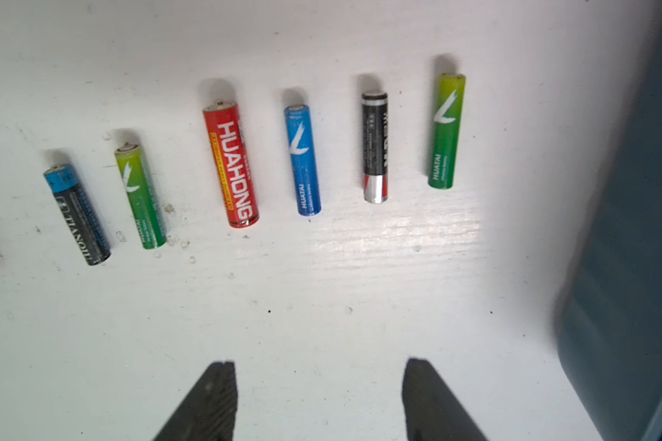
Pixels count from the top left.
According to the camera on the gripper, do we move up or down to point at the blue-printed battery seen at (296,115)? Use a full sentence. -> To point right at the blue-printed battery seen at (296,115), the image-frame shift for the gripper is up.
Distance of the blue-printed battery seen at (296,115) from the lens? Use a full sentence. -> Relative to the camera, the blue-printed battery seen at (296,115) sits at a depth of 14.1 centimetres.
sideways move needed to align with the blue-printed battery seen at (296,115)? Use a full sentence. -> Lining my fingers up with the blue-printed battery seen at (296,115) takes a sideways move of 1.0 centimetres left.
